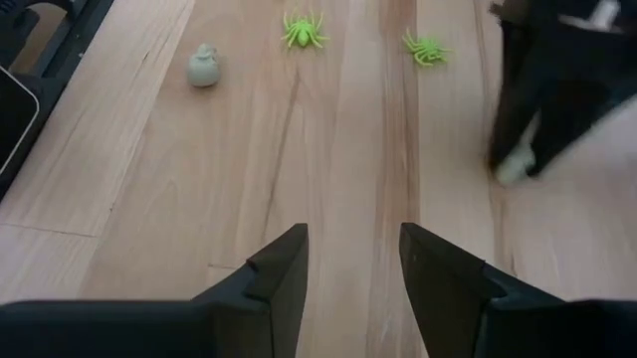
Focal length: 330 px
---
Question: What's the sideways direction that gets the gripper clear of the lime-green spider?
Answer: Left.

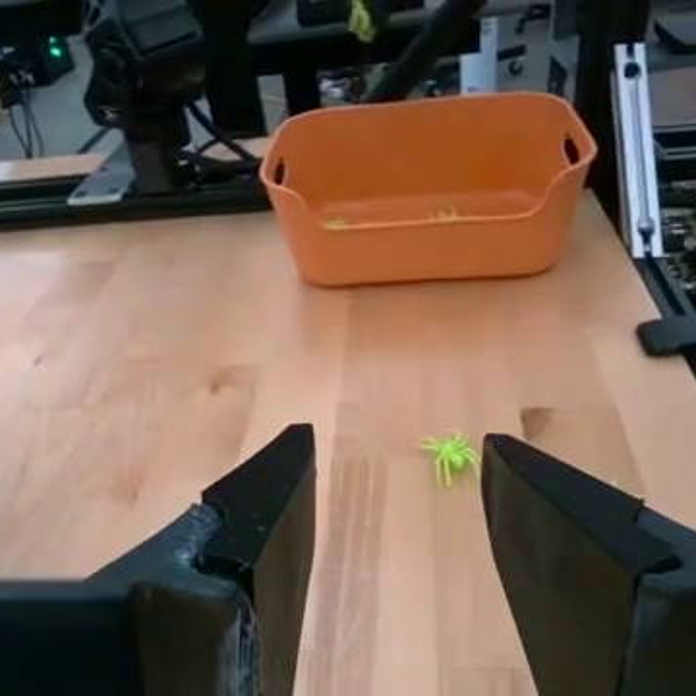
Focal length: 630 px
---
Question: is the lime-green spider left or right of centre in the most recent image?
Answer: Right.

